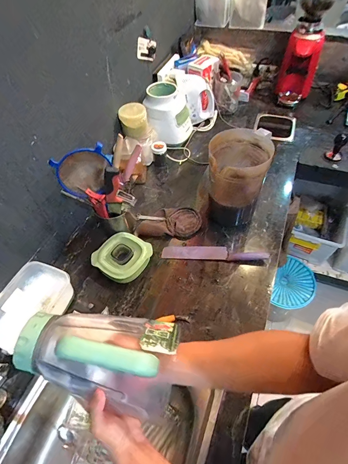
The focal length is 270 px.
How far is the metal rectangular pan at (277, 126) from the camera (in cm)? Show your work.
Opposite edges: (253, 125), (295, 131)
Physical size across the view ≈ 17.9 cm
Size in pixels = √((295 - 253)² + (131 - 125)²) = 42 px
Distance from the camera = focal length · physical size / size in pixels = 270 · 17.9 / 42 = 115.1 cm
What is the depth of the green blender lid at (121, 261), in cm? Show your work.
Opposite edges: (137, 237), (106, 277)
Physical size across the view ≈ 14.1 cm
Size in pixels = √((137 - 106)² + (277 - 237)²) = 51 px
Distance from the camera = focal length · physical size / size in pixels = 270 · 14.1 / 51 = 74.6 cm
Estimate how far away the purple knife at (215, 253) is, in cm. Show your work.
Opposite edges: (162, 251), (269, 255)
Physical size across the view ≈ 30.7 cm
Size in pixels = √((269 - 162)² + (255 - 251)²) = 107 px
Distance from the camera = focal length · physical size / size in pixels = 270 · 30.7 / 107 = 77.5 cm
